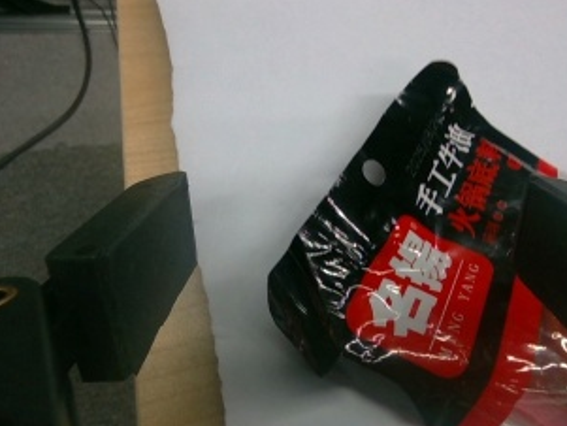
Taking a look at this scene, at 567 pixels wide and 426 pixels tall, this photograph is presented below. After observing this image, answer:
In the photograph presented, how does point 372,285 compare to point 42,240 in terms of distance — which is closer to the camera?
point 372,285

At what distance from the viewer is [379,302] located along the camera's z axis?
10.5 cm

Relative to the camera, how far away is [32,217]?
0.904 m

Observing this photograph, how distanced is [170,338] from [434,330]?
0.075 meters

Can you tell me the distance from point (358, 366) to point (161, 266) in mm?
58

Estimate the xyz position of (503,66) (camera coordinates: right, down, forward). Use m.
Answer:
(0.104, -0.069, 0.183)

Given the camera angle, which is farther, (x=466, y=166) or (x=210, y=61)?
(x=210, y=61)

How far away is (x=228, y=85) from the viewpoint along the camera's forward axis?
0.504ft

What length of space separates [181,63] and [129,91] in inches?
1.29

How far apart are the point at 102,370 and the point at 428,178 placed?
4.08 inches

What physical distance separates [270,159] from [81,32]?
49.25 inches

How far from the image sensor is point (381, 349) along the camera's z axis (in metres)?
0.098

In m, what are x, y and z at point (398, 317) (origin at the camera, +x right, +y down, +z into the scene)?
(0.030, 0.027, 0.102)

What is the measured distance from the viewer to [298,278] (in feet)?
0.345

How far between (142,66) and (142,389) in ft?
0.426

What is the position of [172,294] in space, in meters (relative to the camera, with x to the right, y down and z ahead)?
(-0.024, 0.018, 0.092)

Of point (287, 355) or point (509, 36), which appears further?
point (509, 36)

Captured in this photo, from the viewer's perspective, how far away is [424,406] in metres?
0.096

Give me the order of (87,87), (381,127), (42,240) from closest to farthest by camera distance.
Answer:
(381,127), (42,240), (87,87)

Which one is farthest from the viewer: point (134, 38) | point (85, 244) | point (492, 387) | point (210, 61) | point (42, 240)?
point (42, 240)

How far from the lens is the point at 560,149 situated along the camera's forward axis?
0.524 ft

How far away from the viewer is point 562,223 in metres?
0.078

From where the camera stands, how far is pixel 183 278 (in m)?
0.098
